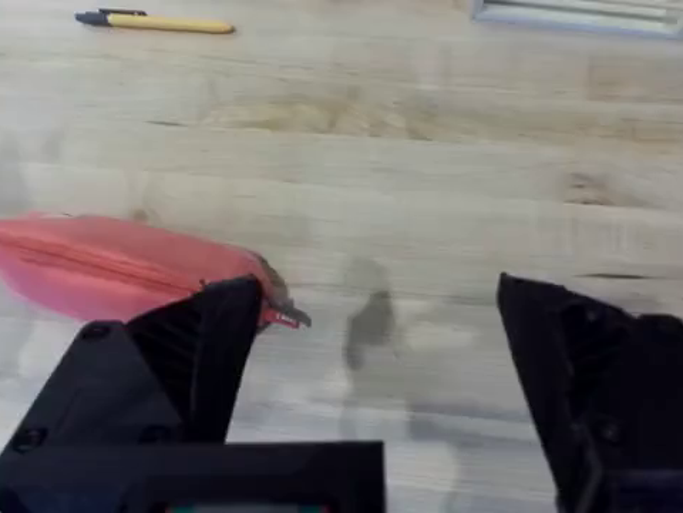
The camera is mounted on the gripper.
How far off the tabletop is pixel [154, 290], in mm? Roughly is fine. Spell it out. eighty-four millimetres
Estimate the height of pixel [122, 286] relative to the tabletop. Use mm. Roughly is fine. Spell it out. eighty-three millimetres
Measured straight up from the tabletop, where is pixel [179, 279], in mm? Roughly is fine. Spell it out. eighty-six millimetres
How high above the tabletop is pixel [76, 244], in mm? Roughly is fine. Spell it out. eighty-eight millimetres
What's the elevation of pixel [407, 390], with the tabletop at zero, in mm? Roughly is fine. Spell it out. zero millimetres
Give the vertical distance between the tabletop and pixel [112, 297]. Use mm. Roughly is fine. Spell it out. seventy-seven millimetres
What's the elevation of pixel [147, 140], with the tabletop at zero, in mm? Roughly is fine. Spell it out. zero millimetres
